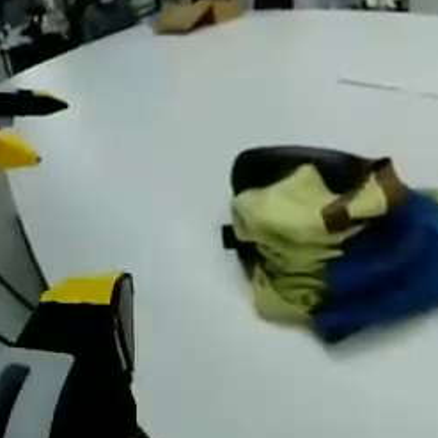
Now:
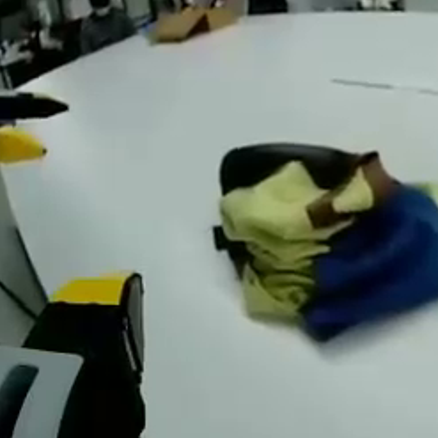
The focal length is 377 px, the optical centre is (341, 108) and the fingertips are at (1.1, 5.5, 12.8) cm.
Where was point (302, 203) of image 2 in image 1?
[315, 206]
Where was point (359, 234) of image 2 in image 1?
[370, 239]
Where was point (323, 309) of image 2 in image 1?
[334, 312]
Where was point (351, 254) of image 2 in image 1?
[363, 258]
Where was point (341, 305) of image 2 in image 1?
[351, 309]
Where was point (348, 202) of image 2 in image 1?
[361, 208]
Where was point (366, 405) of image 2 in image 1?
[374, 406]
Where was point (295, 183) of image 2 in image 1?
[308, 186]
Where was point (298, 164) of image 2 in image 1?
[311, 167]
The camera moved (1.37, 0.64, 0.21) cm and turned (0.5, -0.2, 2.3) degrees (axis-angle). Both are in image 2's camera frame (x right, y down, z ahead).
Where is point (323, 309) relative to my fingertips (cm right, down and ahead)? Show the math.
Same point in image 1: (334, 312)
Lens distortion: too large to triangulate
Depth ≈ 22.6 cm
Right of the camera ≈ -1.2 cm
Down from the camera ≈ 13.4 cm
From the fingertips = (right, down, depth) - fingertips = (-1.2, 13.4, 22.6) - (1.1, 5.5, 12.8) = (-2.3, 7.9, 9.8) cm
Between the fingers? no
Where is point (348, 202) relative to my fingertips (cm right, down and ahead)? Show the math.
Same point in image 1: (361, 208)
Lens distortion: too large to triangulate
Depth ≈ 26.1 cm
Right of the camera ≈ 0.5 cm
Down from the camera ≈ 6.7 cm
From the fingertips = (right, down, depth) - fingertips = (0.5, 6.7, 26.1) - (1.1, 5.5, 12.8) = (-0.6, 1.2, 13.3) cm
Between the fingers? no
